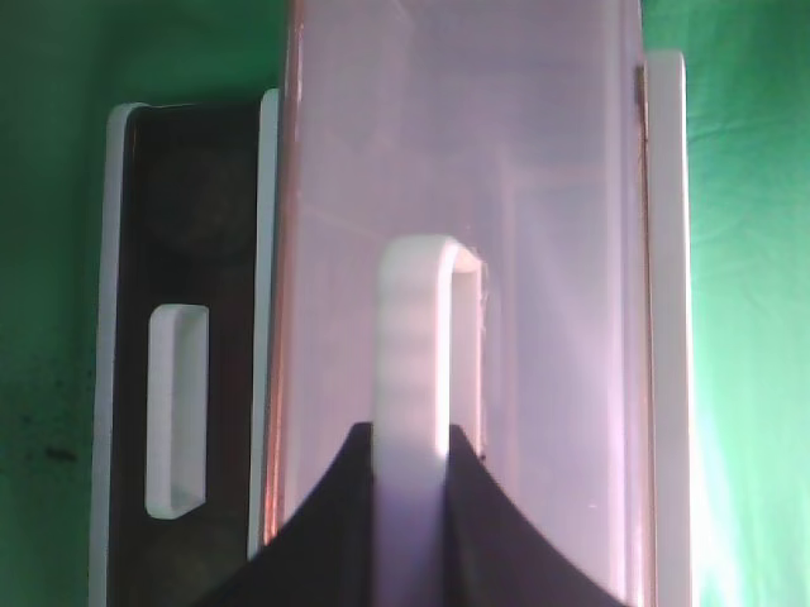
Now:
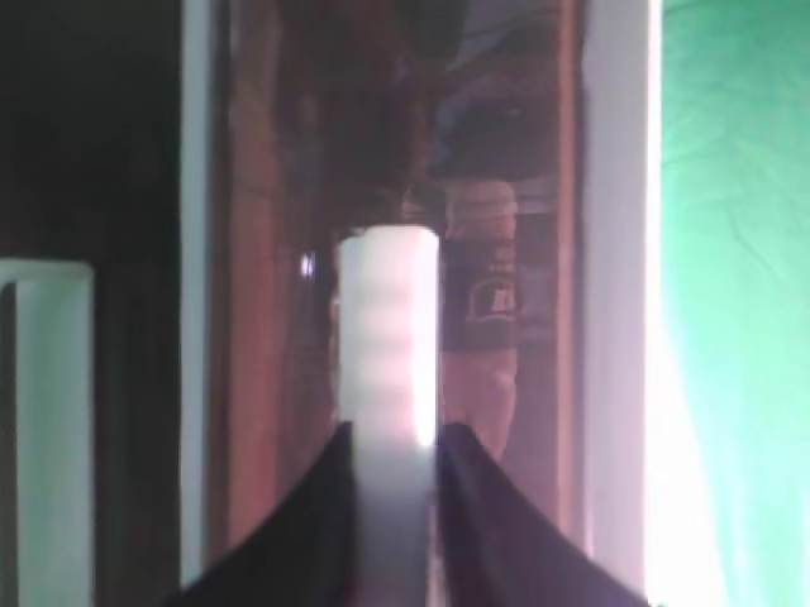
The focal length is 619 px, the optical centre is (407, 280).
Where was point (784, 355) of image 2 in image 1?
[781, 371]
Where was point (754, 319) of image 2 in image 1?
[760, 346]
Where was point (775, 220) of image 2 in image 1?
[772, 279]
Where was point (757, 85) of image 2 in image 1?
[757, 190]
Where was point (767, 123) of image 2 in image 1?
[765, 215]
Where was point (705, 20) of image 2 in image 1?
[721, 148]
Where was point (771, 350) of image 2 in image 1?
[772, 368]
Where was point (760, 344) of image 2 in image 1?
[764, 363]
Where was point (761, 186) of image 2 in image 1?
[762, 256]
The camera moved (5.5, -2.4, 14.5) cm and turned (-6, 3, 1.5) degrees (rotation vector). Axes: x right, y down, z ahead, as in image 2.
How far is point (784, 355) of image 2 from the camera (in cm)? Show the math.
Same point in image 1: (781, 371)
Lens distortion: small
With the camera's turn undone = (781, 371) rotated by (6, -3, -1.5) degrees = (736, 295)
Disparity in y = 295 - 355 = -60 px
Pixels from centre = 295 - 280 = 15 px
Depth = (focal length · move down - pixels from centre · move ahead) / disparity = (619 · (-2.4) - 15 · 14.5) / (-60) = (-1485.6 - 217.5) / (-60) = -1703.1 / (-60) = 28.4 cm
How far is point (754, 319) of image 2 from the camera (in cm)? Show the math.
Same point in image 1: (760, 346)
Lens distortion: small
With the camera's turn undone = (760, 346) rotated by (6, -3, -1.5) degrees = (717, 271)
Disparity in y = 271 - 319 = -48 px
Pixels from centre = 271 - 280 = -9 px
Depth = (focal length · move down - pixels from centre · move ahead) / disparity = (619 · (-2.4) - (-9) · 14.5) / (-48) = (-1485.6 - (-130.5)) / (-48) = -1355.1 / (-48) = 28.2 cm
